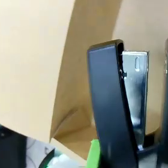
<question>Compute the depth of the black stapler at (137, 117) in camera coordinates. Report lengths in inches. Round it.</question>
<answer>4 in</answer>
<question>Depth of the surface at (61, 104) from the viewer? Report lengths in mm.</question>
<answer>259 mm</answer>
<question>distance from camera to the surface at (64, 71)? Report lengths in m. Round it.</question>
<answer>0.24 m</answer>
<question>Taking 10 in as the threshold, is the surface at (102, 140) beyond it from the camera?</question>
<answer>No</answer>
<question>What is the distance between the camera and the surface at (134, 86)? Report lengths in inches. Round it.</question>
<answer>4 in</answer>
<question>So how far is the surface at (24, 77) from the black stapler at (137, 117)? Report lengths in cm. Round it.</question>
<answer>17 cm</answer>
